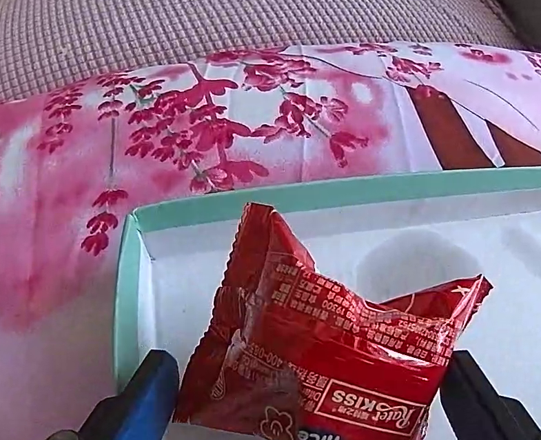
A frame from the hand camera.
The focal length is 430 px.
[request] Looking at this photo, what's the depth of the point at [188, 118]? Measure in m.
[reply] 0.213 meters
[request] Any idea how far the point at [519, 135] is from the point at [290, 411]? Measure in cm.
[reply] 22.2 centimeters
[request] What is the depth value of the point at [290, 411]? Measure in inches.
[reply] 3.7 inches
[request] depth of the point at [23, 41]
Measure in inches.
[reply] 10.5 inches
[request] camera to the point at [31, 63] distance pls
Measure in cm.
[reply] 25.9 centimeters
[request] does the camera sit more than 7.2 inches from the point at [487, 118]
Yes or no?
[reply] yes
